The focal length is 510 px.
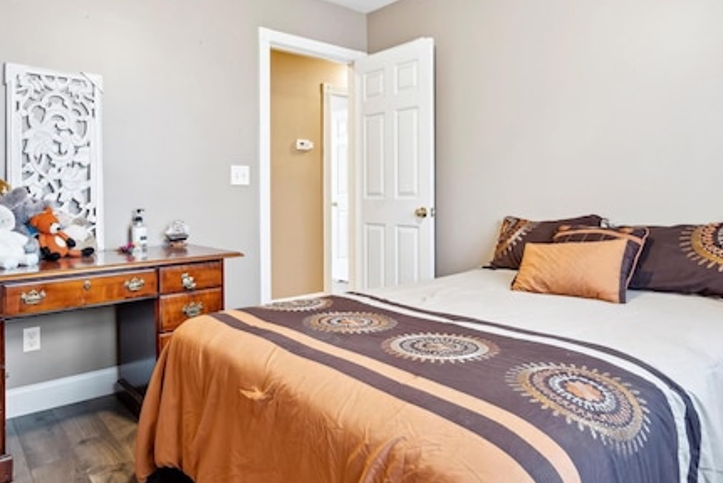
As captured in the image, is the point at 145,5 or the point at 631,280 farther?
the point at 145,5

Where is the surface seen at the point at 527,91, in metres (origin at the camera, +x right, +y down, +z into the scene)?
(0.97, -0.88, 2.93)

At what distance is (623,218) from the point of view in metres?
2.57

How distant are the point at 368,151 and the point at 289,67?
130 cm

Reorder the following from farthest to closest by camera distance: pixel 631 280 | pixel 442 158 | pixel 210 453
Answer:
pixel 442 158
pixel 631 280
pixel 210 453

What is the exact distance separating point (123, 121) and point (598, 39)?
2.58m

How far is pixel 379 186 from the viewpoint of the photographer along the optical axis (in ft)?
12.1

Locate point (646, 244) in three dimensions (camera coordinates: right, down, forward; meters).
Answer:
(1.25, 0.01, 2.24)

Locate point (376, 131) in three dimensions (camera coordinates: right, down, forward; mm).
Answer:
(112, -804, 3679)

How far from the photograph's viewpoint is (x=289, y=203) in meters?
4.58

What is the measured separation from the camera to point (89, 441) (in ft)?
7.79

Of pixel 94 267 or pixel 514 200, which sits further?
pixel 514 200

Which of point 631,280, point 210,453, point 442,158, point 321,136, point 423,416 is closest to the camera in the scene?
point 423,416

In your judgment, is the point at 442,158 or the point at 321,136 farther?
the point at 321,136

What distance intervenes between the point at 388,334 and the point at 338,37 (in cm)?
280

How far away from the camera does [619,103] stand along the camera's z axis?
2543 mm

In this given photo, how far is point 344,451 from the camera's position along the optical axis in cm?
108

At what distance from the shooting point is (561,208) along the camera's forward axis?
2818 mm

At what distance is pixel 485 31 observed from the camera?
311 centimetres

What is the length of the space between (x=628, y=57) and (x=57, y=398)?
3380mm

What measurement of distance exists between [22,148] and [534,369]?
2.51 m

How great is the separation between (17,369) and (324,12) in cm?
288

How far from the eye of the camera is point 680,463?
46.4 inches
